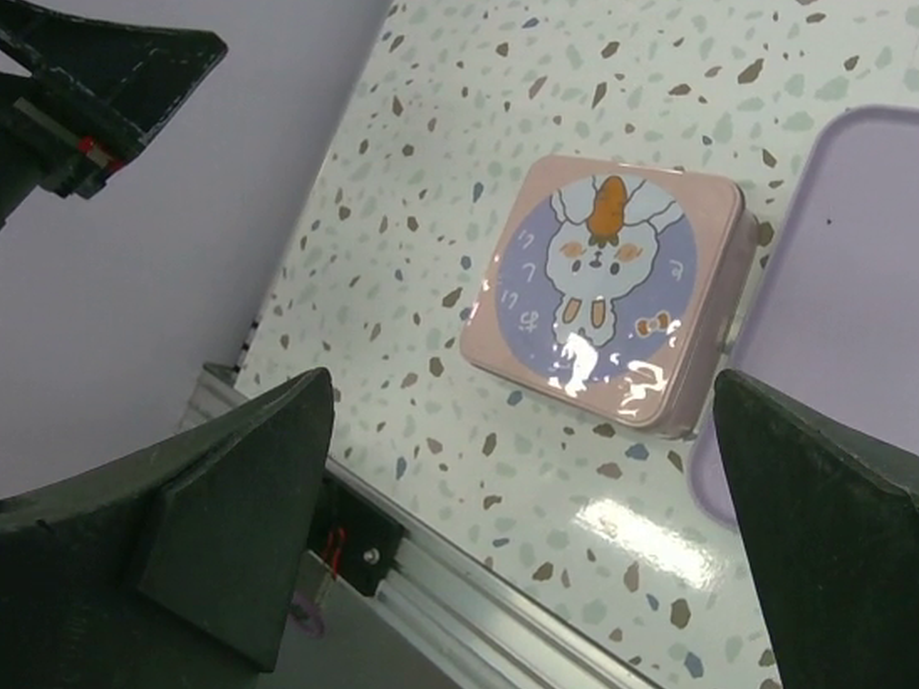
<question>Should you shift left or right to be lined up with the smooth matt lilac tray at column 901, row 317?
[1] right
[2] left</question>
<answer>1</answer>
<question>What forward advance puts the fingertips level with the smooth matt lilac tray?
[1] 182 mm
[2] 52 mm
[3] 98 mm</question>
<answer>1</answer>
